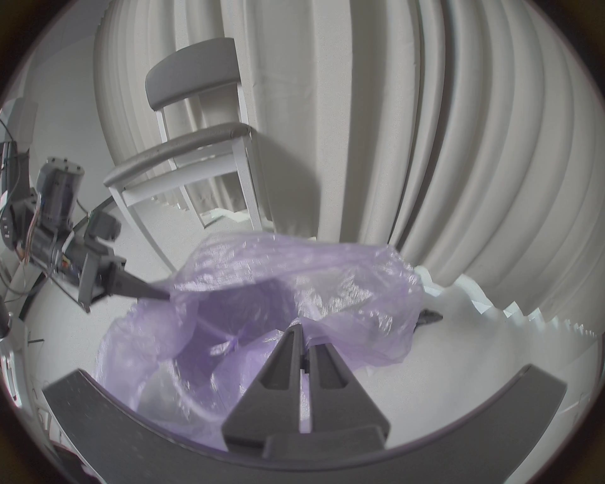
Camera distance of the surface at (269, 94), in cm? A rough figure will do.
30cm
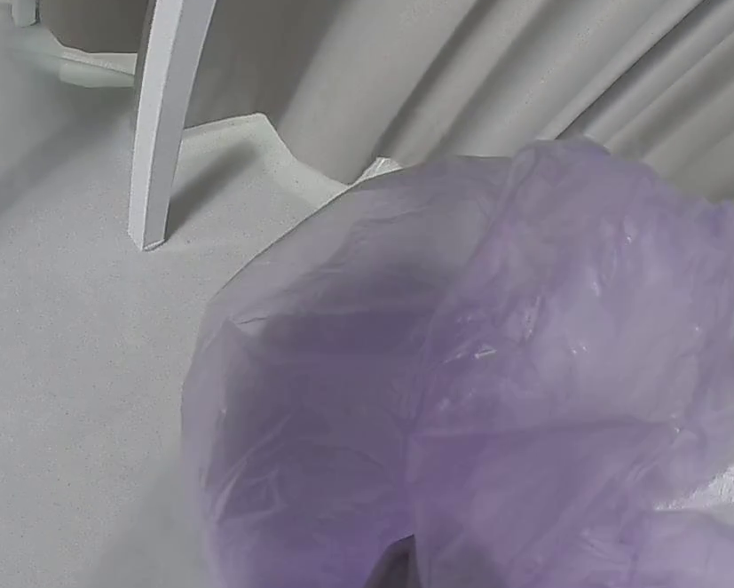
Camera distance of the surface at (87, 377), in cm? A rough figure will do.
34cm
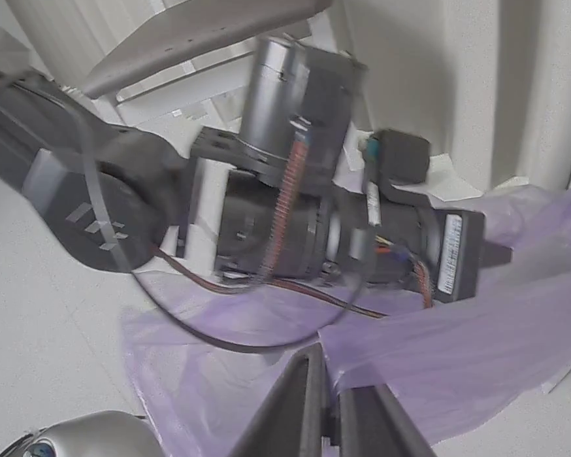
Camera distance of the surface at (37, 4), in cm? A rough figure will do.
134cm
